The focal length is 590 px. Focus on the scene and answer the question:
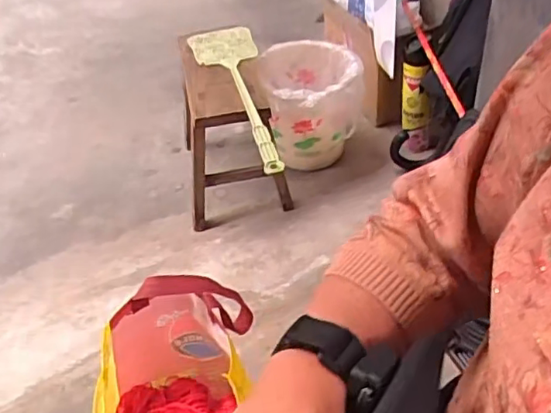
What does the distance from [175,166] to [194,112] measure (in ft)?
1.17

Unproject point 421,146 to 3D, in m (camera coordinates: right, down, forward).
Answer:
(0.318, -0.132, 1.272)

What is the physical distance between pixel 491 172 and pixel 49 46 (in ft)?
5.46

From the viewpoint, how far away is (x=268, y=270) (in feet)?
3.72

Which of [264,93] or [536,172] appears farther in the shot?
[264,93]

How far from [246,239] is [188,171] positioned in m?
0.25

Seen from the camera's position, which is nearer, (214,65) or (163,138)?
(214,65)

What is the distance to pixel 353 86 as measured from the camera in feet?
3.67

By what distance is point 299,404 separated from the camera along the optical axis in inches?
11.51

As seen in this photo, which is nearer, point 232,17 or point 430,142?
point 430,142

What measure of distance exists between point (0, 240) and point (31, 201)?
106mm

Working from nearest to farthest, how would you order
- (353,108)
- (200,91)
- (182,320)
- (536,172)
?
1. (536,172)
2. (182,320)
3. (200,91)
4. (353,108)

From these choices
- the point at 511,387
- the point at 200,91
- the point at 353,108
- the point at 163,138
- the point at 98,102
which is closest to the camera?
the point at 511,387

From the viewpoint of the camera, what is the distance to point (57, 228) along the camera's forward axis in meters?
1.27

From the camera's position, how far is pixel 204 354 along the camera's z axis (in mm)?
838

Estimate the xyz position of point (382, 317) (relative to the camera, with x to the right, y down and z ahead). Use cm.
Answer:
(6.2, 6.4, 34.4)

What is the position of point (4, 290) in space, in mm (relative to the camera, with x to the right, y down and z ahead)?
(-524, 161, 1174)

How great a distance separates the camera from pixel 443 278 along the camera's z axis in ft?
1.19

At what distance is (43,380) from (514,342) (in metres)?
0.94

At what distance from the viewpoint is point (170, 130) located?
1400mm

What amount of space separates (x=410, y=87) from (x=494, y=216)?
2.982 feet

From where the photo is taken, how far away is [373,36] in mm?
1159

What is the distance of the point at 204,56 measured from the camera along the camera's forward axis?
1143 millimetres
